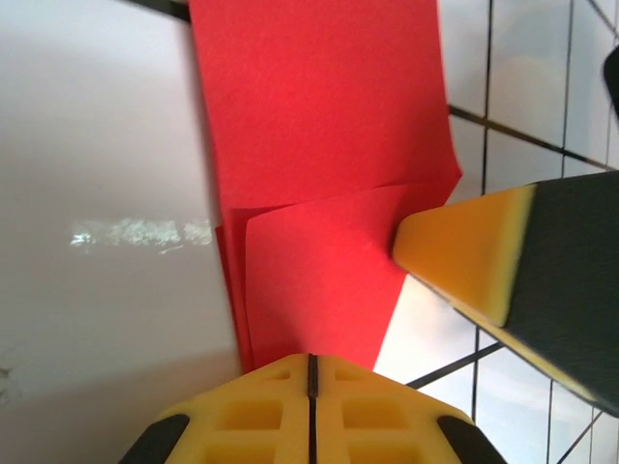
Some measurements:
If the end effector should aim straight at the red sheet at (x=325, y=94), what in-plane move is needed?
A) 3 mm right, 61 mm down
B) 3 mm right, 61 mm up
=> B
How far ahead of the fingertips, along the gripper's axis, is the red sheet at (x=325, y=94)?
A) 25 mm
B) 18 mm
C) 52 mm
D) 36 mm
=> D
